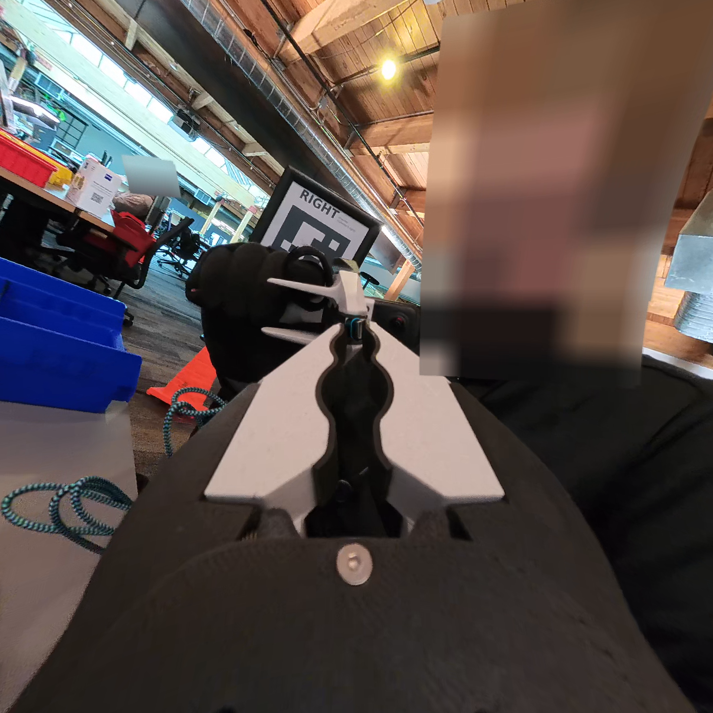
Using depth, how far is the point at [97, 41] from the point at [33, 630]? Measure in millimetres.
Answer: Around 8088 millimetres
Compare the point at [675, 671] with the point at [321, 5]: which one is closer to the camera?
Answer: The point at [675, 671]
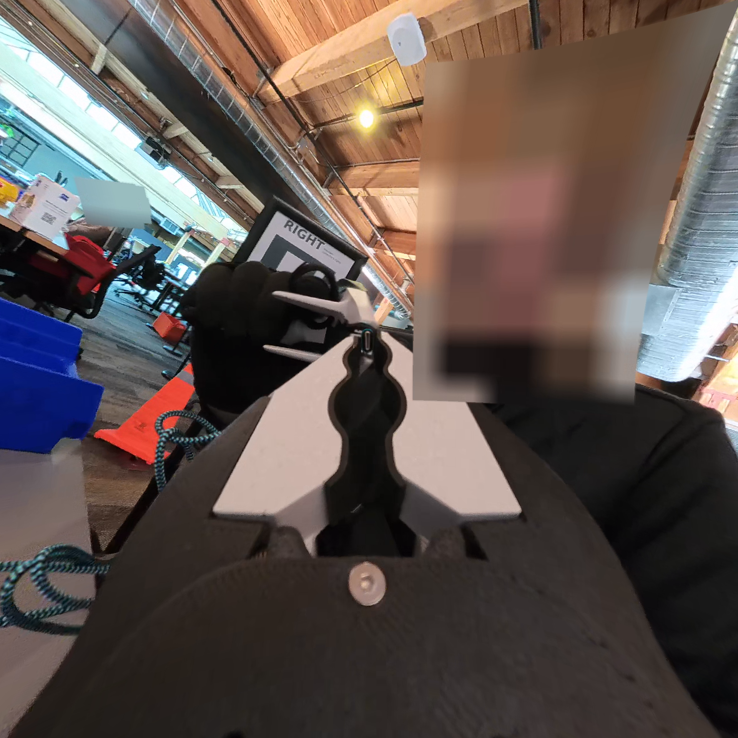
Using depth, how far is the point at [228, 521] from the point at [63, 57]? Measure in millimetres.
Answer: Around 8095 millimetres
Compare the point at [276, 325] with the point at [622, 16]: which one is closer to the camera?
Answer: The point at [276, 325]
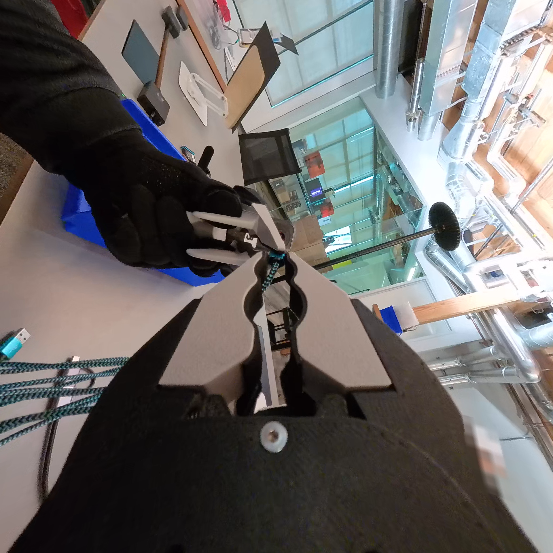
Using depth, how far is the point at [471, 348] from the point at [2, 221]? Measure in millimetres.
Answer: Around 5119 millimetres
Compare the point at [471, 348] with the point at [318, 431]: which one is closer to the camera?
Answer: The point at [318, 431]
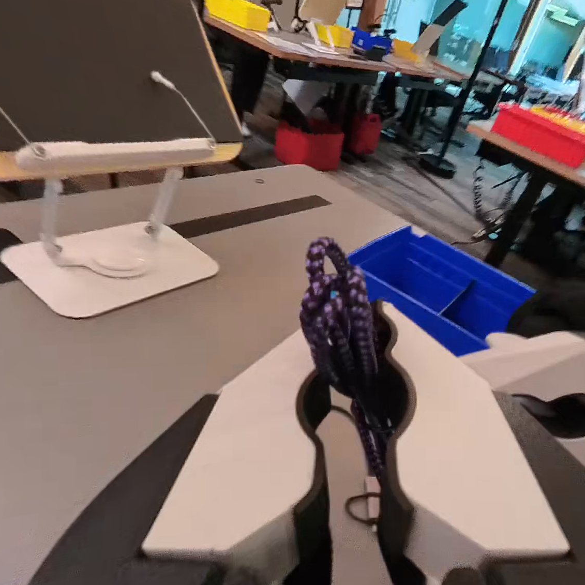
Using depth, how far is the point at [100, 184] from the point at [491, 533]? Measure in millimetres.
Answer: Around 2563 millimetres
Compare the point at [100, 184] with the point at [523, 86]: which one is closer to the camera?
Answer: The point at [100, 184]
